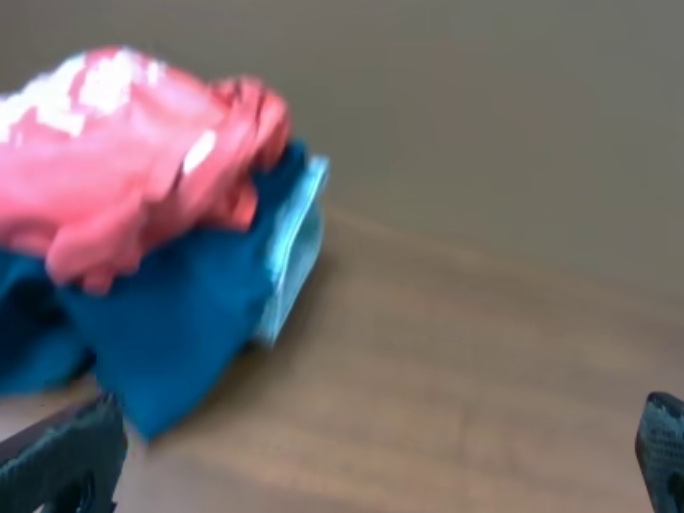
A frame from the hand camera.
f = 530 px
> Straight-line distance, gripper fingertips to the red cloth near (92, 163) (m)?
approx. 0.270 meters
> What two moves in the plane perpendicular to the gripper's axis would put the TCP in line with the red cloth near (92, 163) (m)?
left by 0.165 meters; down by 0.024 meters
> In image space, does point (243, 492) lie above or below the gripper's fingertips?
below
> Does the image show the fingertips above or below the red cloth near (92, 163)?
below
